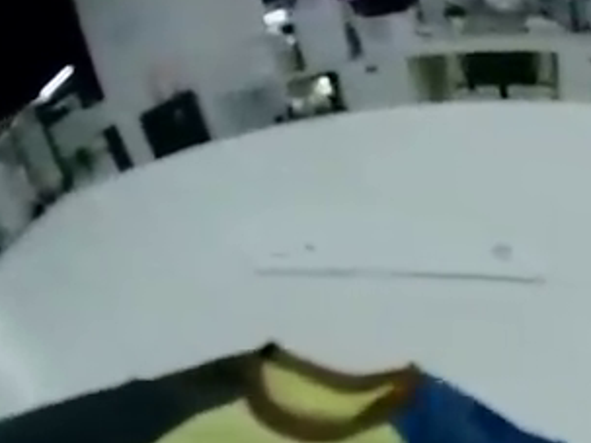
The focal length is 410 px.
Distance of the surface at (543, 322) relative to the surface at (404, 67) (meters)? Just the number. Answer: 2.104
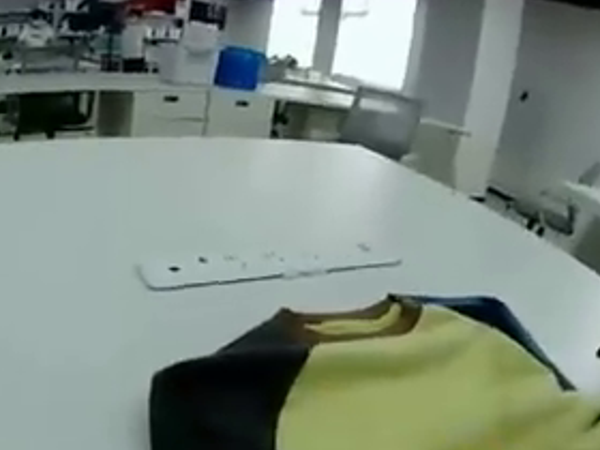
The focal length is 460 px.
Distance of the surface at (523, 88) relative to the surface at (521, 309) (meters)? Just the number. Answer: 5.233
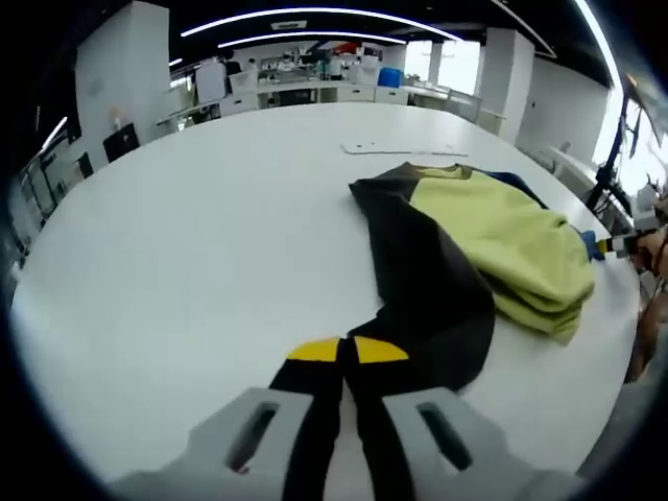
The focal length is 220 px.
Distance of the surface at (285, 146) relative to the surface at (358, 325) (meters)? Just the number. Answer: 0.377
